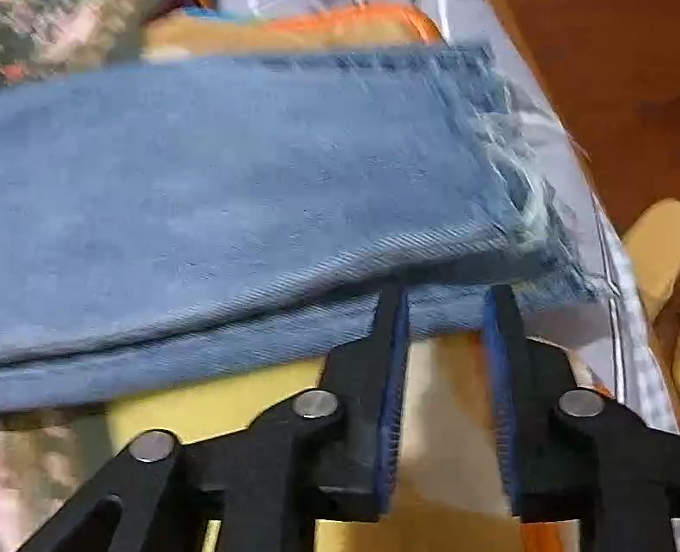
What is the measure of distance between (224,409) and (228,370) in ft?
0.046

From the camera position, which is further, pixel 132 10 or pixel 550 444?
pixel 132 10

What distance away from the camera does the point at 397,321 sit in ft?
0.345

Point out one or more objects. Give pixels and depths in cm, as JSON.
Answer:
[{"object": "frayed leg hems", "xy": [525, 191], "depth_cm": 16.2}]

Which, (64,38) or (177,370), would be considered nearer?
(177,370)

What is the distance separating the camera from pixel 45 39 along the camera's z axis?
327mm

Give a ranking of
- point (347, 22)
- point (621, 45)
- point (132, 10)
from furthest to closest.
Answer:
1. point (621, 45)
2. point (132, 10)
3. point (347, 22)

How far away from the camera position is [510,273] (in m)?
0.165

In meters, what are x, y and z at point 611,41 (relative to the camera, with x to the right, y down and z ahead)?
(0.437, -0.373, 0.719)

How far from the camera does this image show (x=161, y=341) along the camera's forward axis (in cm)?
16.3

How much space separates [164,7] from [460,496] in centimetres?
30.3

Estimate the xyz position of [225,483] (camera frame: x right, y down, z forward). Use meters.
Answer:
(-0.018, 0.032, 0.075)

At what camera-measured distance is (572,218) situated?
9.38 inches

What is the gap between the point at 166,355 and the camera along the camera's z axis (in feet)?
0.531

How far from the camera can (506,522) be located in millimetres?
139

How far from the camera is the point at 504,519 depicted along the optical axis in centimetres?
13.9

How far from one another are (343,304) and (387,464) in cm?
8.8

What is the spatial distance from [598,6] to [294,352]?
87.5 cm
